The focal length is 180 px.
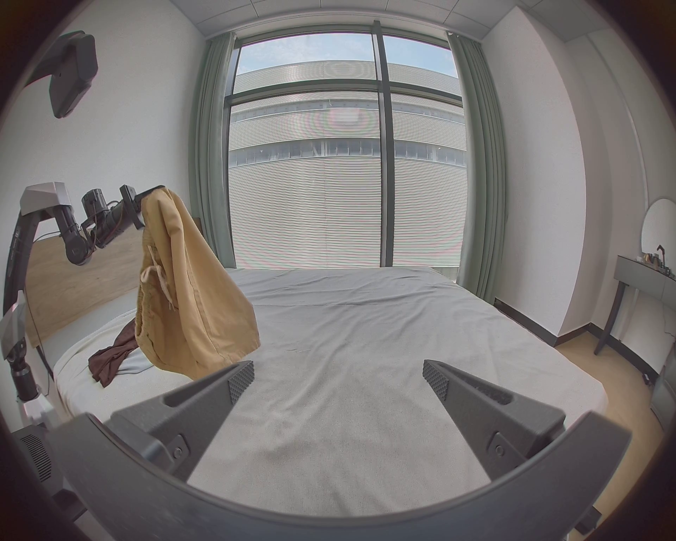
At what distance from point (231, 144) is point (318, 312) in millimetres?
1723

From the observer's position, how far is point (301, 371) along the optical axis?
45.1 cm

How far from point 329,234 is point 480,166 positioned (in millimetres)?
1434

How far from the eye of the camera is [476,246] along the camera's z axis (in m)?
1.310

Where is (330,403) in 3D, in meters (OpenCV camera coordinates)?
(-0.016, 0.296, 0.353)

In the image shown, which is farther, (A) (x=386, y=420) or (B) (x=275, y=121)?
(B) (x=275, y=121)

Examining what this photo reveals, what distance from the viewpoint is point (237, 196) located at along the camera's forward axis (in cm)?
146.7

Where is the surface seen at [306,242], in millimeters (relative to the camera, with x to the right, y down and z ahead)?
(-269, -238, 1578)

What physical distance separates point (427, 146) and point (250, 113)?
5.345 feet

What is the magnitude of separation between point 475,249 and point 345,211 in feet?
3.799

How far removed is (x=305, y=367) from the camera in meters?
0.466

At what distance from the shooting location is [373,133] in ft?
4.430

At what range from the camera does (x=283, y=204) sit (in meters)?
1.494

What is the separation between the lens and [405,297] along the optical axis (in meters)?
0.885

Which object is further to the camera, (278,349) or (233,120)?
(233,120)

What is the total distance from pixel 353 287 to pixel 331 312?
30.7 centimetres

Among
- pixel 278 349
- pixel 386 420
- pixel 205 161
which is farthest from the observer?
pixel 205 161

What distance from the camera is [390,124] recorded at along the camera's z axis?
3.957 feet

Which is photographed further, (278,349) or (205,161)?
(205,161)

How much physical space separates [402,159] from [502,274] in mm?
1342

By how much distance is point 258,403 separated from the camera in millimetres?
346

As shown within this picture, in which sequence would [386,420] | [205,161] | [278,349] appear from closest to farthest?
1. [386,420]
2. [278,349]
3. [205,161]

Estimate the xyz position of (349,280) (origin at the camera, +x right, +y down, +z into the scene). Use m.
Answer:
(0.079, 0.065, 1.179)
